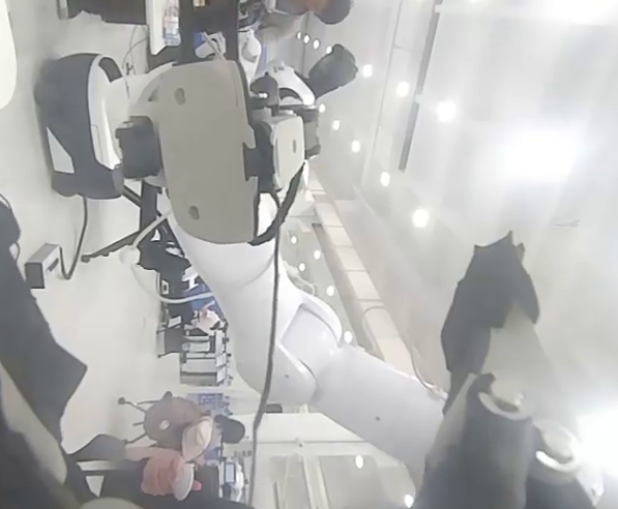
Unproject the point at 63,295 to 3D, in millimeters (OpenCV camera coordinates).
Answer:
(-1304, 210, 2287)

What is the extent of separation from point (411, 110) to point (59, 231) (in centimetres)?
527.9

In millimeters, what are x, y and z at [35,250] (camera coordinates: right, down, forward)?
(-1250, -20, 1949)

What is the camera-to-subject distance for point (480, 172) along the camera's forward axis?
5.617 meters

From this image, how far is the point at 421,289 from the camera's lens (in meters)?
6.312

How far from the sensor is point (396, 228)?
6649mm

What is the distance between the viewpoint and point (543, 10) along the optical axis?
4.962m

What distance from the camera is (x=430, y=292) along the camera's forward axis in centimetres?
621.2

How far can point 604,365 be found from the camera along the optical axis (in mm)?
4711

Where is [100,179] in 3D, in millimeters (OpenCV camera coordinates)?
(-995, -359, 2053)

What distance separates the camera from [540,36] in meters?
4.987

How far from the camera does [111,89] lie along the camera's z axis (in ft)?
6.778

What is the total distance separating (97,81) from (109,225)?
1227 millimetres

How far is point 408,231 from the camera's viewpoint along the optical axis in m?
6.483

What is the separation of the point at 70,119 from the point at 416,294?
5213 mm

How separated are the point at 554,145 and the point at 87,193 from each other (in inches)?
179.55
